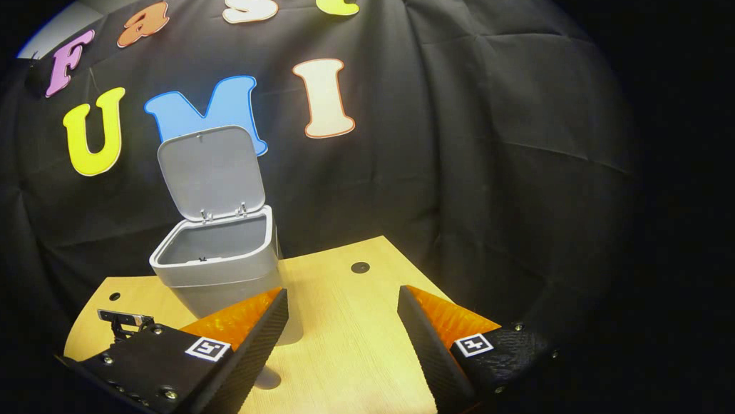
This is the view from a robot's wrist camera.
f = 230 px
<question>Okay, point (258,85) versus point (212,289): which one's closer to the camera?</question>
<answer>point (212,289)</answer>
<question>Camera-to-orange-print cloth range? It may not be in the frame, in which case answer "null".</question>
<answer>null</answer>
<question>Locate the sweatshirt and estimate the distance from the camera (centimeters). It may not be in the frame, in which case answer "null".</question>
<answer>null</answer>
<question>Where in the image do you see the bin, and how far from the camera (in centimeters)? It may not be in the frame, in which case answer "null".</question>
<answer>(217,268), 25.4 centimeters</answer>
